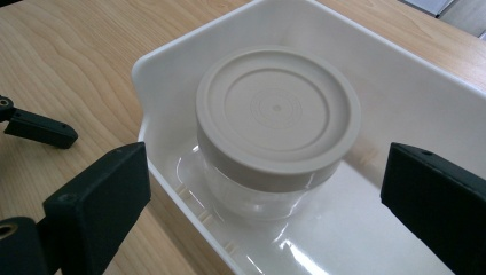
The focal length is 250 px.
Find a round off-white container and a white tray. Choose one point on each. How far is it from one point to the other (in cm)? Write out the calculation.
Round off-white container: pixel (279, 116), depth ≈ 12.1 cm
White tray: pixel (345, 237), depth ≈ 17.1 cm
Difference in the image plane ≈ 9.6 cm
Depth difference = 17.1 − 12.1 = 5.0 cm
Straight-line distance = √(difference in the image plane² + depth difference²) = √(9.6² + 5.0²) = 10.8 cm
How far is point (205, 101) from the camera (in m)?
0.117
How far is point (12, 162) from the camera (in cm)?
19.3
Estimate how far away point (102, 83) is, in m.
0.240
